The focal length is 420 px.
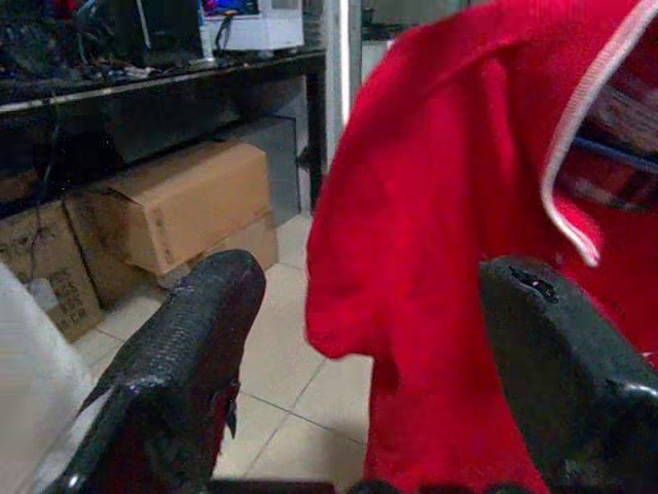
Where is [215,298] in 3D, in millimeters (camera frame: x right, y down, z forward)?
(-21, 10, 76)

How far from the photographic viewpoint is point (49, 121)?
2.372 feet

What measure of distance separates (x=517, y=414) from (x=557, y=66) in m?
0.16

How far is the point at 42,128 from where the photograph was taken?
0.72 m

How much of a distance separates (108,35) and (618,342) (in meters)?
1.03

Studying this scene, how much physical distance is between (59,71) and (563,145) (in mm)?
1030

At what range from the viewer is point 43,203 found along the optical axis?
3.294ft

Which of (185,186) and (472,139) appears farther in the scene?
(185,186)

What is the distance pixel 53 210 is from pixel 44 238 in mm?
71

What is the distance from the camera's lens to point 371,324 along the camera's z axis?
32.8 cm

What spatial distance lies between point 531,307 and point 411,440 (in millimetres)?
332

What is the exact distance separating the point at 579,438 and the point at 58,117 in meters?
0.88

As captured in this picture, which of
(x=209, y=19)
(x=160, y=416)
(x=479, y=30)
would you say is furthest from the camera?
(x=209, y=19)

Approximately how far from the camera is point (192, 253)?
3.668ft

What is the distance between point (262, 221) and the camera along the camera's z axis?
1326 millimetres

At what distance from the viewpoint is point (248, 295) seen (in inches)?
3.76

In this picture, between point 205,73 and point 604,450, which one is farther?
point 205,73

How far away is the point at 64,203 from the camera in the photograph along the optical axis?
1.05m

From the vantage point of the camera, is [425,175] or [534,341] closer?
[534,341]

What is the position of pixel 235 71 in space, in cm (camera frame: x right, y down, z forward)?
(-24.4, -44.2, 106.4)

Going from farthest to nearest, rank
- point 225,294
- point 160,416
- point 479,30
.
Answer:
1. point 479,30
2. point 225,294
3. point 160,416

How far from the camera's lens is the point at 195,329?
2.63 inches

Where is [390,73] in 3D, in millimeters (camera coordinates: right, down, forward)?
(35, -104, 253)
